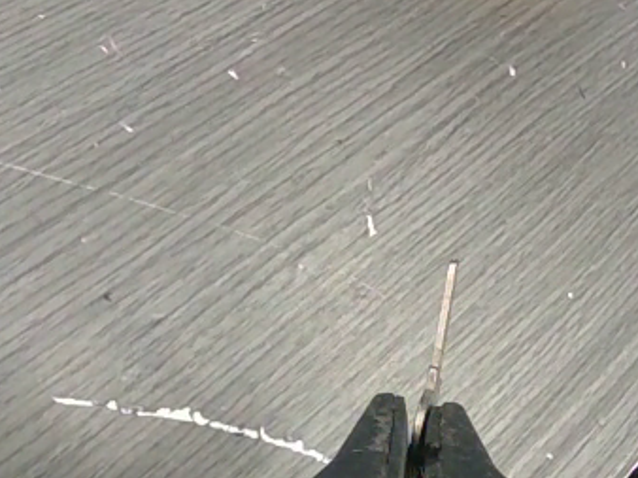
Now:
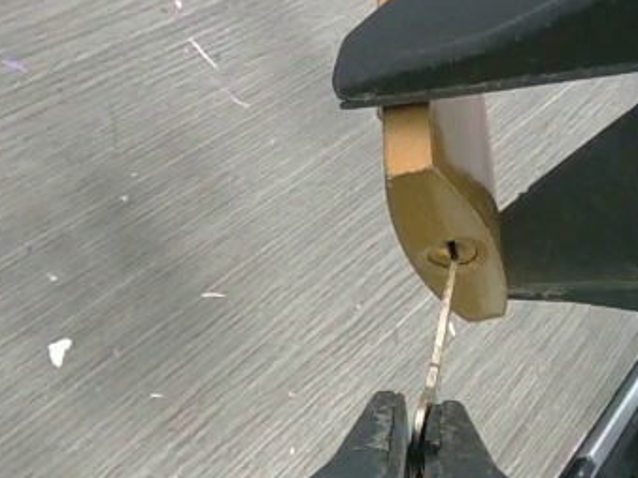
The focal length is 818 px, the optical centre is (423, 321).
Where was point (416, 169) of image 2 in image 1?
moved
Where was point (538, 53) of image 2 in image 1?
moved
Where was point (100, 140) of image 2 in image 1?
out of view
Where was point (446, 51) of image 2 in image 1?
out of view
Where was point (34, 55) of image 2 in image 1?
out of view
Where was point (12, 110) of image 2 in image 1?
out of view
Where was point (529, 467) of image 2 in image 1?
out of view
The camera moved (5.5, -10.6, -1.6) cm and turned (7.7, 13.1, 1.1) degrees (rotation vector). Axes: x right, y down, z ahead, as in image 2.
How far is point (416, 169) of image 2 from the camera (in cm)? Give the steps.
In image 1: it moved, so can't triangulate
Depth by eye ≈ 13.6 cm
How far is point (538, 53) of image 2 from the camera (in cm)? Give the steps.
In image 1: it moved, so can't triangulate
Depth by eye ≈ 12.2 cm
